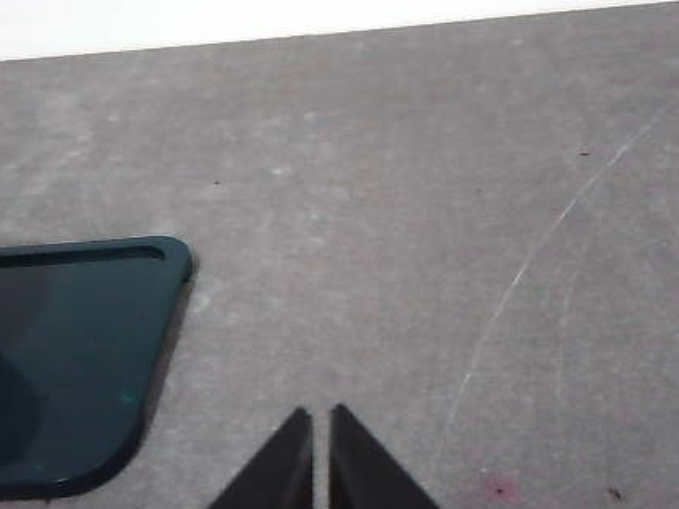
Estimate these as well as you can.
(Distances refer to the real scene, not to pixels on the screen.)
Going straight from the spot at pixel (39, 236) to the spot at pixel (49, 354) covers 0.12 m.
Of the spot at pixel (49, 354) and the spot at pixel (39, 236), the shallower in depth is the spot at pixel (49, 354).
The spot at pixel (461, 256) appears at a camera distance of 0.37 m.
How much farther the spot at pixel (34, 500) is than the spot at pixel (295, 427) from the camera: 0.15 m.
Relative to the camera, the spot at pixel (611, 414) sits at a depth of 0.27 m.
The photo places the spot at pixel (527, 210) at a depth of 0.40 m.
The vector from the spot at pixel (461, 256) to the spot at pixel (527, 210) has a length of 0.06 m.
